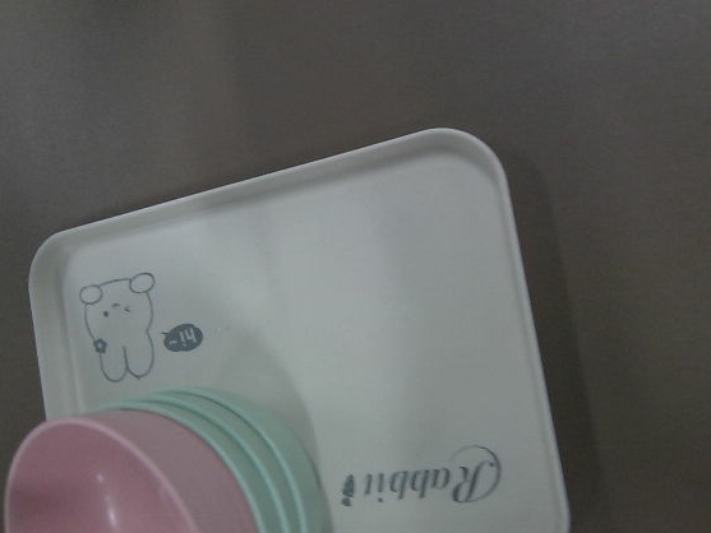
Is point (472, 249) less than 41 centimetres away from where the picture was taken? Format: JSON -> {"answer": true}
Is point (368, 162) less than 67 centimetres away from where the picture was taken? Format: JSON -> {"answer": true}
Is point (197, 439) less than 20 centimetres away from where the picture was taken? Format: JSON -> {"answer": false}
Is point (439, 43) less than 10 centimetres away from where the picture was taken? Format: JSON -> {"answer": false}
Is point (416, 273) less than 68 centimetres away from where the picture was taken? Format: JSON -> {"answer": true}
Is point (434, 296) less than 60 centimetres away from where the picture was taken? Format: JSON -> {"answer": true}
